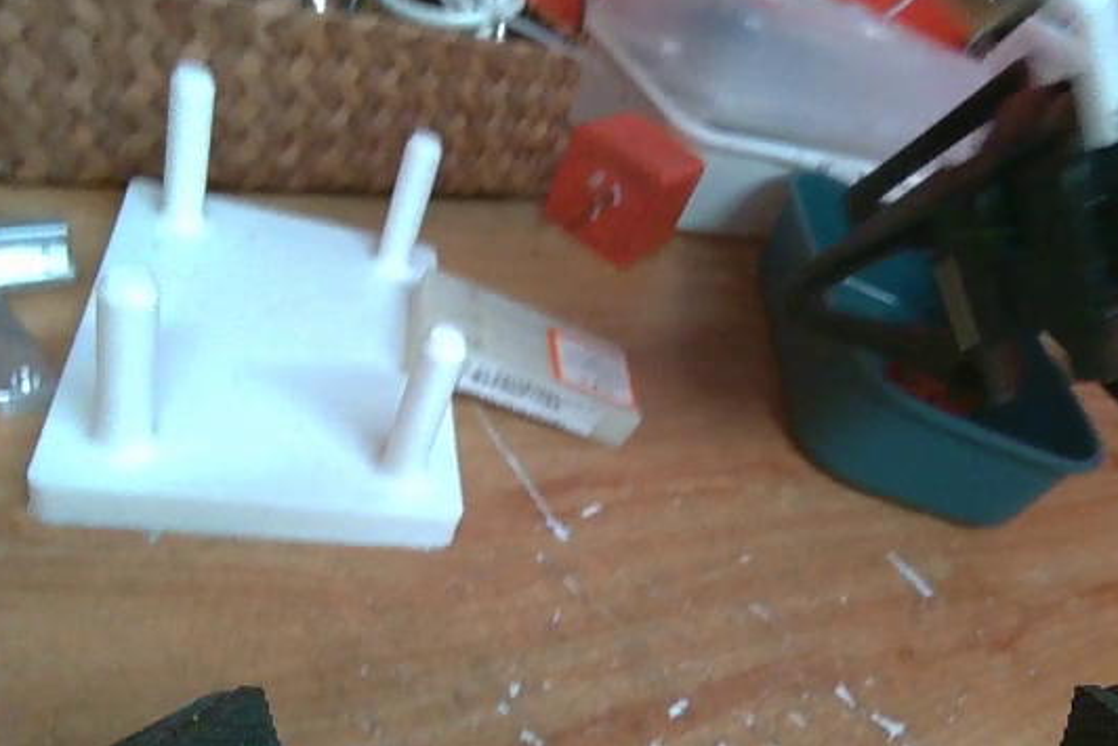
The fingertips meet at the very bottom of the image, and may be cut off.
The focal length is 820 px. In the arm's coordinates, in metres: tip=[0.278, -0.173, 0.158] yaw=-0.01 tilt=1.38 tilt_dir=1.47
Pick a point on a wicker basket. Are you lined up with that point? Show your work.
Wicker basket: pixel (80, 45)
Going straight down, the gripper lands: below the image
Error right in the image ≈ -0.198 m
Error up in the image ≈ 0.254 m
Image right, in the arm's axes = (cos(yaw), sin(yaw)) = (cos(-0.01), sin(-0.01)) = (1.000, -0.010)
Image up, in the arm's axes = (-sin(yaw), cos(yaw)) = (0.010, 1.000)
Move = error right · image right + error up · image up = -0.198 · (1.000, -0.010) + 0.254 · (0.010, 1.000) = (-0.195, 0.256) m
Goal = tip + move = (0.278, -0.173) + (-0.195, 0.256) = (0.083, 0.083) m
Length of the move = √((-0.195)² + 0.256²) = 0.322 m
Lined up (within 0.02 m)? 0.322 ≥ 0.02, so no
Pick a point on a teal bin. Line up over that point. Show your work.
Teal bin: pixel (967, 469)
Going straight down, the gripper lands: below the image
Error right in the image ≈ 0.195 m
Error up in the image ≈ 0.242 m
Image right, in the arm's axes = (cos(yaw), sin(yaw)) = (cos(-0.01), sin(-0.01)) = (1.000, -0.010)
Image up, in the arm's axes = (-sin(yaw), cos(yaw)) = (0.010, 1.000)
Move = error right · image right + error up · image up = 0.195 · (1.000, -0.010) + 0.242 · (0.010, 1.000) = (0.197, 0.240) m
Goal = tip + move = (0.278, -0.173) + (0.197, 0.240) = (0.475, 0.067) m
Length of the move = √(0.197² + 0.240²) = 0.310 m
Lined up to begin with (within 0.02 m)? 0.310 ≥ 0.02, so no
